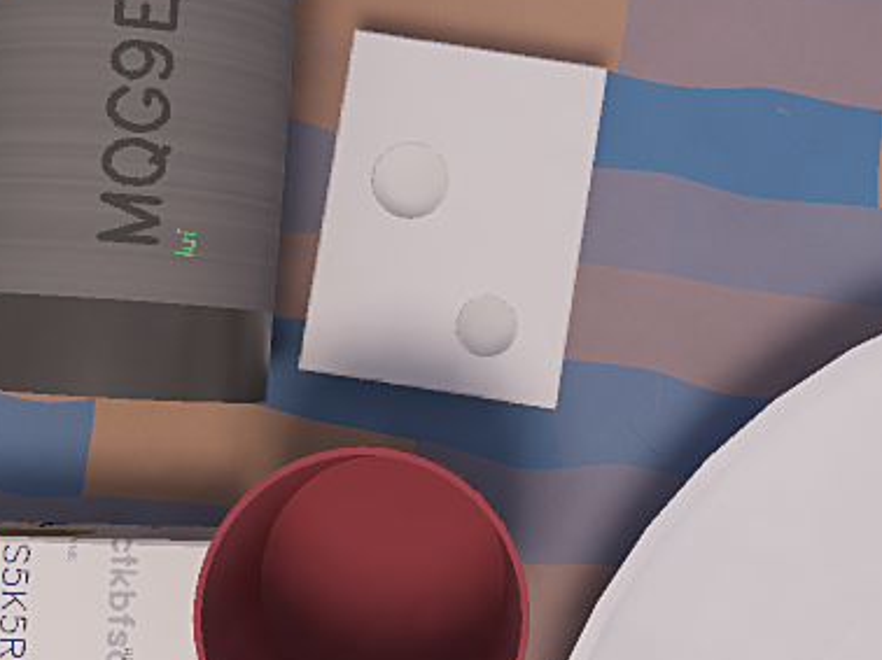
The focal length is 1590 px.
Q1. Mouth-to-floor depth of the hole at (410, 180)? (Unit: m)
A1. about 0.003 m

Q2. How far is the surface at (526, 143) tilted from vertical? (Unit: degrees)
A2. about 90°

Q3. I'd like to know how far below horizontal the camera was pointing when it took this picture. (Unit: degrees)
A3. about 87°

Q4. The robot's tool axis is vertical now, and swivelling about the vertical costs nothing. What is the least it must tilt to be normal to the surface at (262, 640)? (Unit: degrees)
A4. about 85°

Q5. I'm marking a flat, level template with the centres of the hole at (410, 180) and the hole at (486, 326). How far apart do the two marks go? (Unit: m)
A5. about 0.029 m

